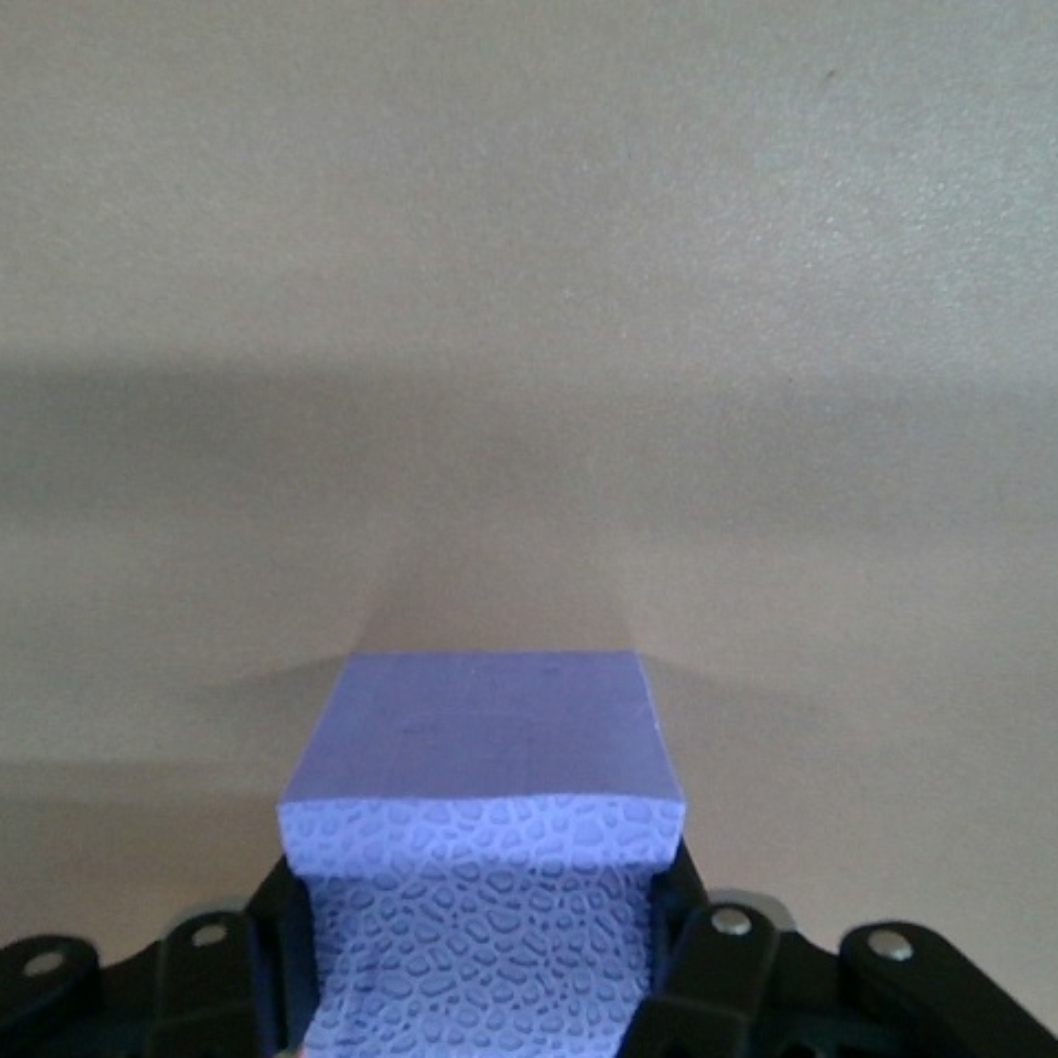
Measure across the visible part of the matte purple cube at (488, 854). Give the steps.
Physical span ≈ 5.5 cm
Edges: (290, 857), (675, 853)
Span in the image = √((675 − 290)² + (857 − 853)²) = 385 px
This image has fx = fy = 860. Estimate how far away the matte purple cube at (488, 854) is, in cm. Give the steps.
Distance from the camera = focal length × physical span ÷ span in the image = 860 × 5.5 ÷ 385 = 12.3 cm
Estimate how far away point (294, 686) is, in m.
0.178
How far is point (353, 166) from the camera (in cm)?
15.5
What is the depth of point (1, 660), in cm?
17.6
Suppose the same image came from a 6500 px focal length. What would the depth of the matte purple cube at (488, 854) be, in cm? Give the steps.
Distance from the camera = focal length × physical span ÷ span in the image = 6500 × 5.5 ÷ 385 = 92.9 cm
